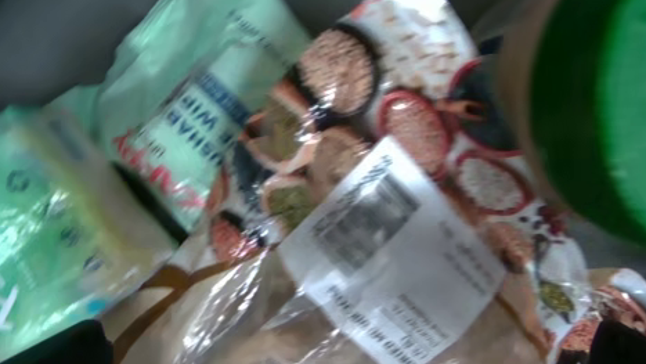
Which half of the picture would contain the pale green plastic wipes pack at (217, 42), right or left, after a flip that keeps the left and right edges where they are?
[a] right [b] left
b
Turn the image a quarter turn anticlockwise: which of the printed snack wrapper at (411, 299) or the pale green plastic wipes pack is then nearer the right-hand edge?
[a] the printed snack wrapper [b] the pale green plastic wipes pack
a
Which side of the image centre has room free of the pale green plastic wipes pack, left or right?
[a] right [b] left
a
